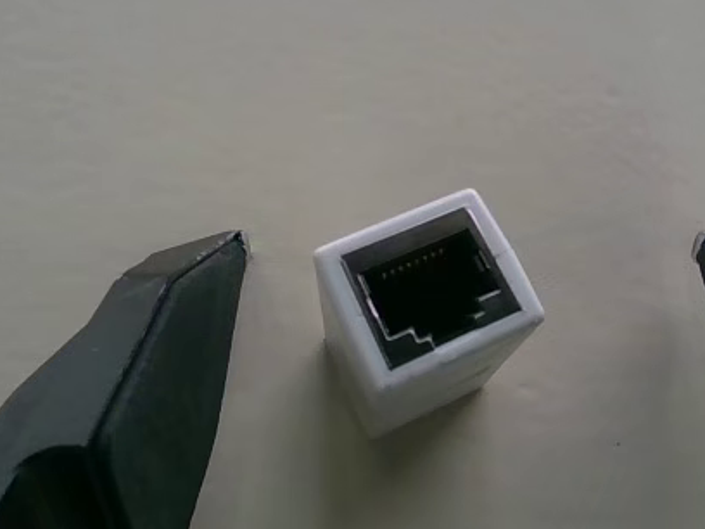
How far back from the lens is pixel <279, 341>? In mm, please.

104

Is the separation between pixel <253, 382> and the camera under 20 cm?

yes

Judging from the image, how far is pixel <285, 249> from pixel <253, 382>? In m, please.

0.021

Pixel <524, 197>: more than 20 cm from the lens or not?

no

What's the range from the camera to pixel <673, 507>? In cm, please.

9.5

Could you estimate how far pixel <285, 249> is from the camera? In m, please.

0.108

